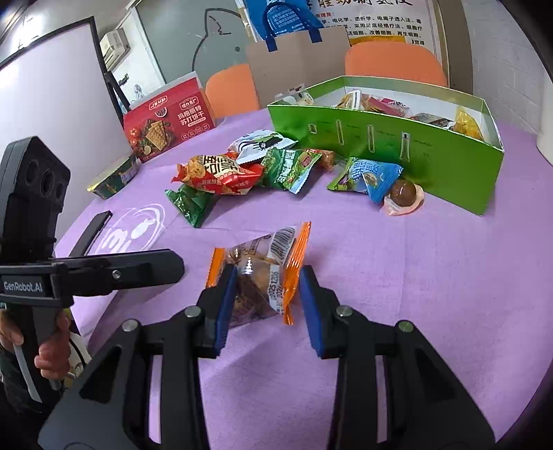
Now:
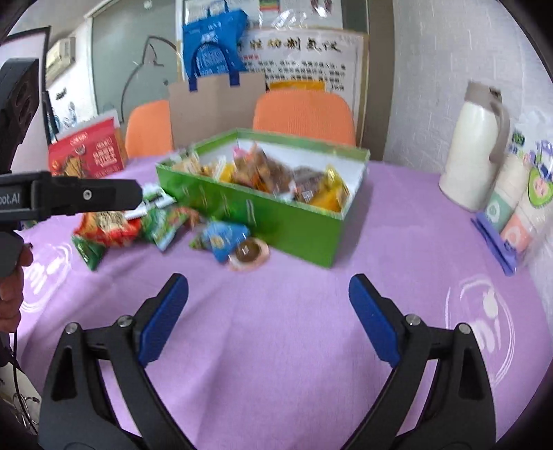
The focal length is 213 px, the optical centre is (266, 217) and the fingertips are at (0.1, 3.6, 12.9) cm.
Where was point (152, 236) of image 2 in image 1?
[280, 179]
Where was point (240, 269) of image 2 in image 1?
[398, 212]
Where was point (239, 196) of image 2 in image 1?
[393, 125]
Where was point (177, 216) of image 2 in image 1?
[308, 156]
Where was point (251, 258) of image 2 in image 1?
[407, 200]
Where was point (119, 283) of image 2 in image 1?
[238, 238]
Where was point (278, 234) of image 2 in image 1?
[427, 177]
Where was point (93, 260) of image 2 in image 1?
[197, 215]
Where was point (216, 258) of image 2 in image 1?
[370, 199]
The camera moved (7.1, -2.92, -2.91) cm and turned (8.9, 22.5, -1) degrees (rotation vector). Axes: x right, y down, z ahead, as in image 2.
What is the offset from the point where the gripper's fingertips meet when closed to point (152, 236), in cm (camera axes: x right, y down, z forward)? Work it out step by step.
Same point in image 1: (280, 179)
Lens distortion: too large to triangulate
Depth ≈ 23.8 cm
Right of the camera ≈ -14.2 cm
Down from the camera ≈ 2.3 cm
From the fingertips = (right, down, depth) - fingertips = (-14.2, 2.3, 23.8) - (0.1, 3.6, 12.9) = (-14.3, -1.3, 10.9) cm
Is that point where the fingertips would close? no
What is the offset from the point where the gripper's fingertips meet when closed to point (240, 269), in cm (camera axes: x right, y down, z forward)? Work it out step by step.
Same point in image 1: (398, 212)
Lens distortion: too large to triangulate
Depth ≈ 21.4 cm
Right of the camera ≈ -2.8 cm
Down from the camera ≈ 5.3 cm
From the fingertips = (right, down, depth) - fingertips = (-2.8, 5.3, 21.4) - (0.1, 3.6, 12.9) = (-2.9, 1.7, 8.5) cm
Is that point where the fingertips would close? no
